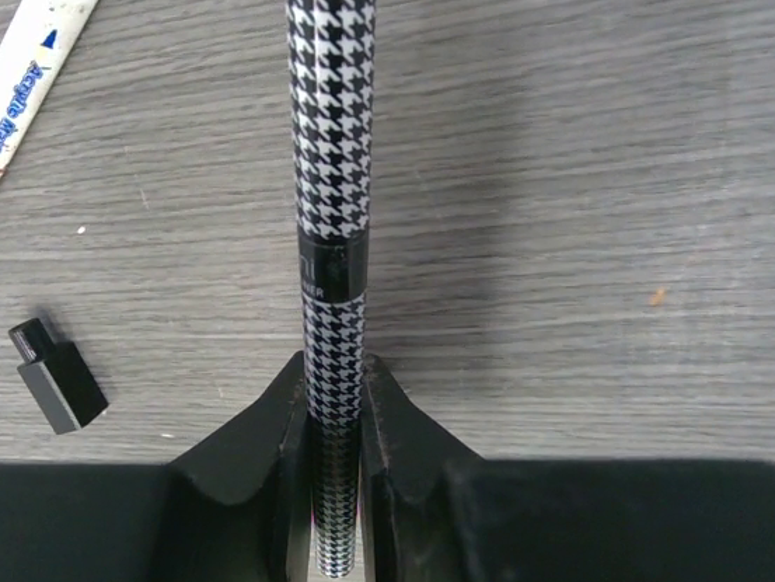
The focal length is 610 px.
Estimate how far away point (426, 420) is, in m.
0.098
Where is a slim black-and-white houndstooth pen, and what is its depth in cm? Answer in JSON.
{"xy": [331, 133], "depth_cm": 7.4}
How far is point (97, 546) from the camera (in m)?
0.031
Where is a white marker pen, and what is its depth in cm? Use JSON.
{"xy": [4, 110], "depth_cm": 14.1}
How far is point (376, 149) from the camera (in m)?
0.129
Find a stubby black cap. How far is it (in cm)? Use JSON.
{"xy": [58, 377], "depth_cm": 16.9}
